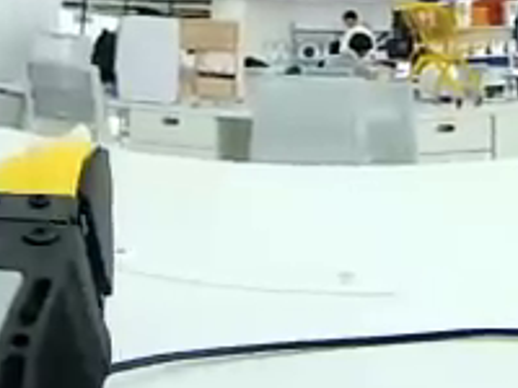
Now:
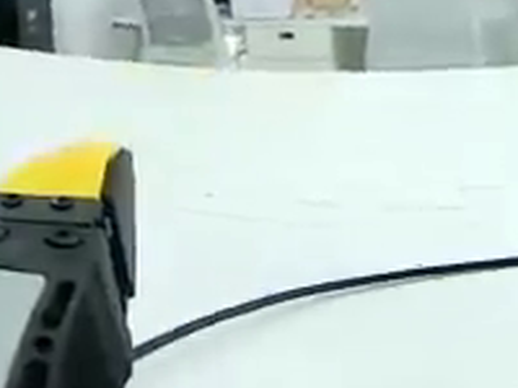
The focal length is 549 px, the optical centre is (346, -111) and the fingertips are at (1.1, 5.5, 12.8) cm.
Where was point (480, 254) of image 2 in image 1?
[406, 329]
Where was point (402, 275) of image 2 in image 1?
[332, 343]
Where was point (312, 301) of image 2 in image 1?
[248, 358]
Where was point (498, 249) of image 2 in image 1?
[424, 325]
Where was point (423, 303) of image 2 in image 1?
[356, 367]
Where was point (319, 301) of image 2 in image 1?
[255, 359]
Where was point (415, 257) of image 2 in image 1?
[339, 330]
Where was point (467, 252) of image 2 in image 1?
[390, 327]
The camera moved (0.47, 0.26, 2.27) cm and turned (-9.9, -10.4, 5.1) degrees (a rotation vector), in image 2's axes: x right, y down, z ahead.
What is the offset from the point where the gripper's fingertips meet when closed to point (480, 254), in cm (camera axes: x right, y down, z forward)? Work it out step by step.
In image 1: (406, 329)
Lens distortion: too large to triangulate
Depth ~ 27.5 cm
Right of the camera ~ 8.2 cm
Down from the camera ~ 22.5 cm
From the fingertips = (right, down, depth) - fingertips = (8.2, 22.5, 27.5) - (1.1, 5.5, 12.8) = (7.1, 17.0, 14.7) cm
Between the fingers? no
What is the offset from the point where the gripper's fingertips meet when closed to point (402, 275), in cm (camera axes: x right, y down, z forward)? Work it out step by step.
In image 1: (332, 343)
Lens distortion: too large to triangulate
Depth ~ 25.2 cm
Right of the camera ~ 3.2 cm
Down from the camera ~ 21.8 cm
From the fingertips = (right, down, depth) - fingertips = (3.2, 21.8, 25.2) - (1.1, 5.5, 12.8) = (2.1, 16.3, 12.4) cm
Between the fingers? no
